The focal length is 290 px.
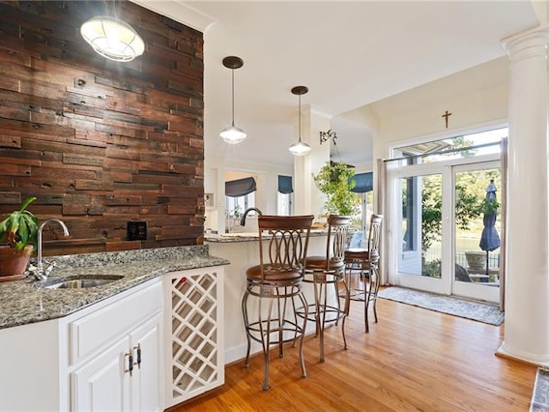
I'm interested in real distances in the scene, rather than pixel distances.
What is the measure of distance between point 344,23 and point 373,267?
2398 mm

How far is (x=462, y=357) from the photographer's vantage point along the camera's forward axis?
2510mm

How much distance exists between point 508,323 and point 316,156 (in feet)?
8.82

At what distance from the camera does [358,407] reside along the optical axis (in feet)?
6.09

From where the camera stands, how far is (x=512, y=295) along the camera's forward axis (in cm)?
250

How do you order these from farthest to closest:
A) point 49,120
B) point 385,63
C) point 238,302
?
point 385,63 → point 238,302 → point 49,120

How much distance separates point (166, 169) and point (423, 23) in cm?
234

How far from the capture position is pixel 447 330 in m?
3.08

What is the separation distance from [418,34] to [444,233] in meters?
2.99

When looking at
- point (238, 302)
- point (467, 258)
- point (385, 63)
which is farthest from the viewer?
point (467, 258)

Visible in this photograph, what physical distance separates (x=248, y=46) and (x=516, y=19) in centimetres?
212

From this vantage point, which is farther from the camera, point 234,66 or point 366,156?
point 366,156

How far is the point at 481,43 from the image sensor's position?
2.58m

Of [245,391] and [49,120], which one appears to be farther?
[245,391]

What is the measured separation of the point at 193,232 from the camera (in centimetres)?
227

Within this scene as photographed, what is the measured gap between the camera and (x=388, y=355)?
253cm

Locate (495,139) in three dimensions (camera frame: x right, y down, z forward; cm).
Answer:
(292, -88, 393)

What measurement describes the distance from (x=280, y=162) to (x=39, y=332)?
24.6ft

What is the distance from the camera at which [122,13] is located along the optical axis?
1.96 m

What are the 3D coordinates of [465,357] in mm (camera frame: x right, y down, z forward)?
(1621, 1289, 2511)

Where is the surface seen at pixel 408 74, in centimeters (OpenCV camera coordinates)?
(143, -141, 315)

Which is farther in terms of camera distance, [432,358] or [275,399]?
[432,358]

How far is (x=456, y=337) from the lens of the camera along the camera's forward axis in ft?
9.56
